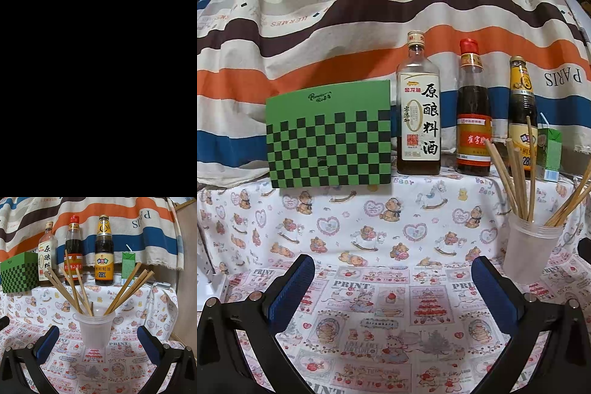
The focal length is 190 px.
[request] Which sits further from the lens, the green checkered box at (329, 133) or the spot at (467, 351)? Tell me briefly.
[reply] The green checkered box at (329, 133) is more distant.
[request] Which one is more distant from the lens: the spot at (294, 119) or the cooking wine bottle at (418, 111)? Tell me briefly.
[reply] The more distant is the cooking wine bottle at (418, 111).
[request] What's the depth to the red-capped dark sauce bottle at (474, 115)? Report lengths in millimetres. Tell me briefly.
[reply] About 258 millimetres from the camera.
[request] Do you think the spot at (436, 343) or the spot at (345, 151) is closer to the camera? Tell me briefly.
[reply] I'd say the spot at (436, 343).
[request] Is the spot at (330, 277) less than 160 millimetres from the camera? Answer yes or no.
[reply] no
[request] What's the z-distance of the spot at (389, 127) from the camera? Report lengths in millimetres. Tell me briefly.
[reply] It's about 210 millimetres away.
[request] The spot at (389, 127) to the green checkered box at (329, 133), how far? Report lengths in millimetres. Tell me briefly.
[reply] Roughly 73 millimetres in a straight line.
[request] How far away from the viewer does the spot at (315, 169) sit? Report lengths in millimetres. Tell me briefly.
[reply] Close to 222 millimetres.
